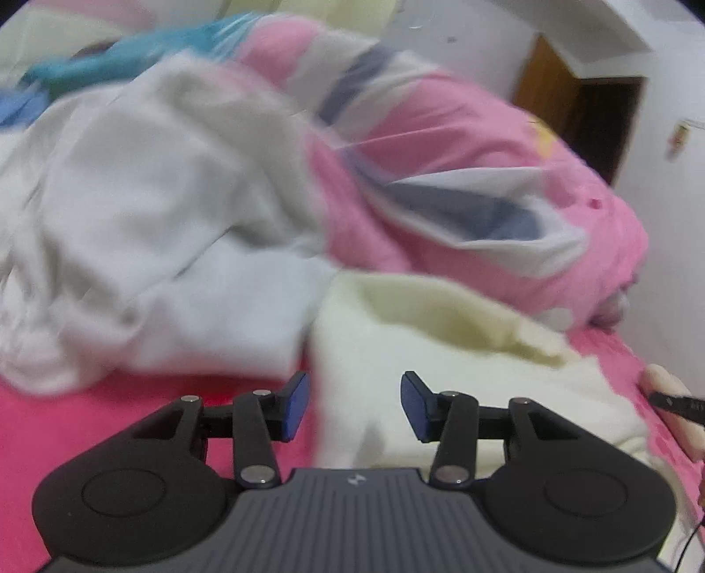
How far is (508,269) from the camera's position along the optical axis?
0.907 feet

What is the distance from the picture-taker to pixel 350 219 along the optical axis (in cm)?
27.9

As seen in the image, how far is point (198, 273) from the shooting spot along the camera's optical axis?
16.1 centimetres

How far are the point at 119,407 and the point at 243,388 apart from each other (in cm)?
6.8

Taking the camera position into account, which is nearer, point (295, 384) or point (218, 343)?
point (295, 384)

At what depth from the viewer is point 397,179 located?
288 millimetres

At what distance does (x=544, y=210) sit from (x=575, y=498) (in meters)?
0.33

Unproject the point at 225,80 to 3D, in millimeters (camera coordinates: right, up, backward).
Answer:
(-91, 158, -182)

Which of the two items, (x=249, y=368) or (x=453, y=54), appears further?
(x=453, y=54)

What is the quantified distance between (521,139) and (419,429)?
0.32 metres

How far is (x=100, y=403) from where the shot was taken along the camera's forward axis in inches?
4.70

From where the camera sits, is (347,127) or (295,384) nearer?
(295,384)

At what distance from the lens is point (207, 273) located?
16.5 centimetres

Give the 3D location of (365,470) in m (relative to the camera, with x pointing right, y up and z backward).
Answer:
(0.002, -0.036, -0.064)

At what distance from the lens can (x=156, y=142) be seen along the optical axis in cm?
16.0

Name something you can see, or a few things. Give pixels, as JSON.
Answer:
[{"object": "cream garment", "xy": [440, 353]}]

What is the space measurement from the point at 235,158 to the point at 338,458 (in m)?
0.20

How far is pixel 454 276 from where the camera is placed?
28.8 centimetres
